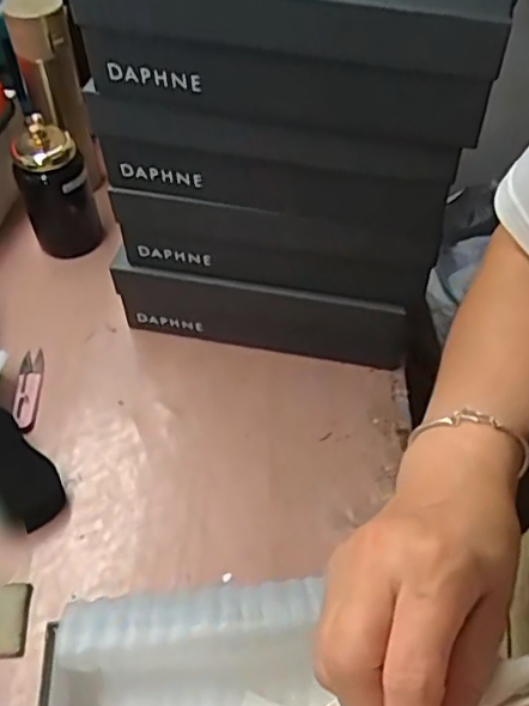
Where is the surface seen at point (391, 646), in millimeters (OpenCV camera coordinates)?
(44, 100, 240)

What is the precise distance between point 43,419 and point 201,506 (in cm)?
19.2

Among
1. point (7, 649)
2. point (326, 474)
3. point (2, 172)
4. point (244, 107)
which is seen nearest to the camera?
point (244, 107)

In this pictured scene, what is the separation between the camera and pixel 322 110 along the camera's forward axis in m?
0.511

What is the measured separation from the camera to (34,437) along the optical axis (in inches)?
27.78

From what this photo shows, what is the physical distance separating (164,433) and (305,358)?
0.553 ft

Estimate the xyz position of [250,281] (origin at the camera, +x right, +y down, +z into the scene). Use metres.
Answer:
(-0.013, -0.070, 0.695)

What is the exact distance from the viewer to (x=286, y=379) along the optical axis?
73.9 cm

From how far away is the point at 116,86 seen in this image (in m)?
0.547

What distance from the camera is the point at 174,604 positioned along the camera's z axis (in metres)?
0.523

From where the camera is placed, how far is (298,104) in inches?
20.21

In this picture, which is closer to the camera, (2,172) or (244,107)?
(244,107)

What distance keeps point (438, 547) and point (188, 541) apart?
1.368ft

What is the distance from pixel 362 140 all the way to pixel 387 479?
0.312 metres

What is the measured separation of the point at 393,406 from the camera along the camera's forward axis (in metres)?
0.709

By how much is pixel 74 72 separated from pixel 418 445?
2.291 ft

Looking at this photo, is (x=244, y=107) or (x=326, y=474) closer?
(x=244, y=107)

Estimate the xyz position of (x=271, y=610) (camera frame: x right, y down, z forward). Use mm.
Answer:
(5, 185, 507)

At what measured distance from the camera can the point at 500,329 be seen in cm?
39.2

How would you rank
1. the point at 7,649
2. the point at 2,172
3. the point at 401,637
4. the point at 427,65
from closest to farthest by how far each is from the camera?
the point at 401,637 < the point at 427,65 < the point at 7,649 < the point at 2,172

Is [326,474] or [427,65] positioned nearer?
[427,65]

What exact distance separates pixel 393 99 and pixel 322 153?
0.071 metres

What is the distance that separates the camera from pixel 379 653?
24.3 cm
